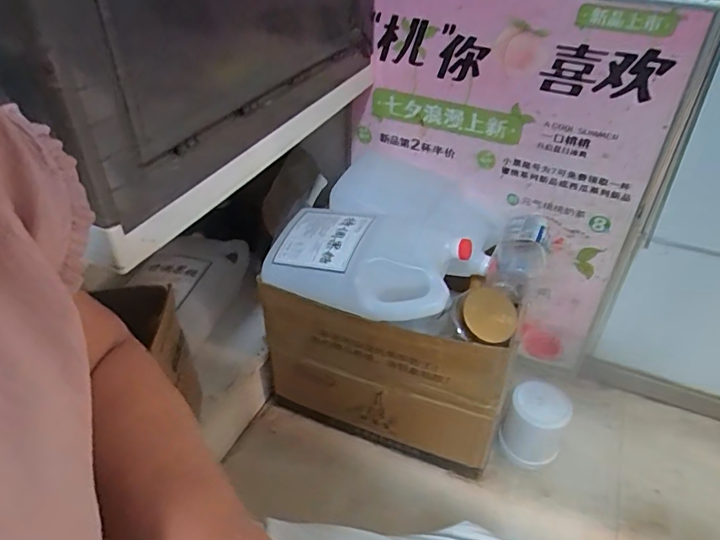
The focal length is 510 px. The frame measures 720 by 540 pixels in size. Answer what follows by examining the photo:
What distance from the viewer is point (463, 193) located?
3.533ft

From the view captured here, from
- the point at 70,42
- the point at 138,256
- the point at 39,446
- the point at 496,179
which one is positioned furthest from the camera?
the point at 496,179

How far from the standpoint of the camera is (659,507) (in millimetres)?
968

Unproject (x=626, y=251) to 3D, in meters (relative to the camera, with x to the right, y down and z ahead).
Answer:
(0.529, -0.038, 1.011)

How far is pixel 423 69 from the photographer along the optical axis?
3.339 feet

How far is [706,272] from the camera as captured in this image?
106.2cm

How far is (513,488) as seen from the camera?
985mm

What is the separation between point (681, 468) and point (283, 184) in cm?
102.5

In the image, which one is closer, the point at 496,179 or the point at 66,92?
the point at 66,92

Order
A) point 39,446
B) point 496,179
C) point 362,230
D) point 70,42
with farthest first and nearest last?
point 496,179 > point 362,230 > point 70,42 > point 39,446

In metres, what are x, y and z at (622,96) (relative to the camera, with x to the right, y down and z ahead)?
(0.465, -0.308, 0.899)

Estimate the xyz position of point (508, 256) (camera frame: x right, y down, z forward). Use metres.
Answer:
(0.266, -0.023, 0.914)

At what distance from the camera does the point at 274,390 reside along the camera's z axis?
1.080m

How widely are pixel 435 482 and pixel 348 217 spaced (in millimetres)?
544

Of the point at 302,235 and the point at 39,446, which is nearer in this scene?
the point at 39,446

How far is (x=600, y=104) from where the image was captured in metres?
0.911

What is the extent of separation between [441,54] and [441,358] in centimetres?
58.9

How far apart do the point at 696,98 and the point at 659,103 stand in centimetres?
10.9

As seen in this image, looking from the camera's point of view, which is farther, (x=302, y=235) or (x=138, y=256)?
(x=302, y=235)

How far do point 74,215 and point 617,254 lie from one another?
999 millimetres

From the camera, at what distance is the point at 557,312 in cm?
113.8

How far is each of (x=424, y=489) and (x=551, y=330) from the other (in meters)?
0.451

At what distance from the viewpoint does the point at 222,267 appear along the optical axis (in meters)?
1.078
